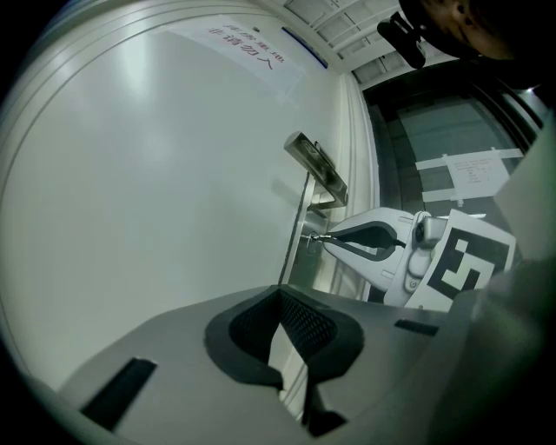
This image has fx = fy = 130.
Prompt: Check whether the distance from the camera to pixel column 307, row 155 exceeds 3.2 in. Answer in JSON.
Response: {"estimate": true}

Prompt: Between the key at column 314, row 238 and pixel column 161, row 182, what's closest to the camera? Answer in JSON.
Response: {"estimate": "pixel column 161, row 182"}

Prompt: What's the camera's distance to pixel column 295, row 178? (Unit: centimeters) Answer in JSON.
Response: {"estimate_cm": 20.6}

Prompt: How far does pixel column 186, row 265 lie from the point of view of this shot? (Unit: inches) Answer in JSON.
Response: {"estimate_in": 4.4}

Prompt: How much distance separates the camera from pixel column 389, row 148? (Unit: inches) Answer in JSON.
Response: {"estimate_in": 19.4}

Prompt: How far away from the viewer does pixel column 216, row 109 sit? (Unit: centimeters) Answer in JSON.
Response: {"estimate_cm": 13.1}

